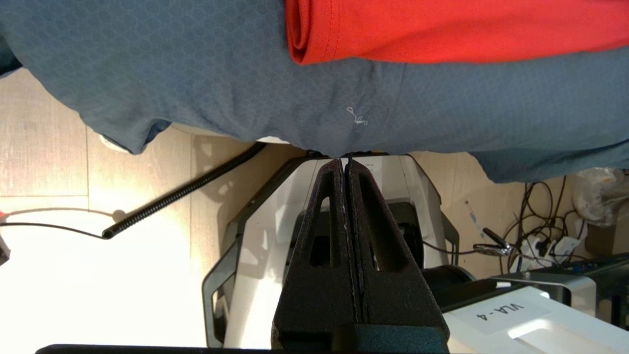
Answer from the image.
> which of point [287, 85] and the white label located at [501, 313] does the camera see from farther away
The white label located at [501, 313]
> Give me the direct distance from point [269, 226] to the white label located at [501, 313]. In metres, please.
0.361 metres
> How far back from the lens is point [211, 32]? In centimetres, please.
20.0 centimetres
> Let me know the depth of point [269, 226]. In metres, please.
0.558 metres
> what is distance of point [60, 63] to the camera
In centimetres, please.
20.2 centimetres
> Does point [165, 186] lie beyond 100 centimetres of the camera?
No
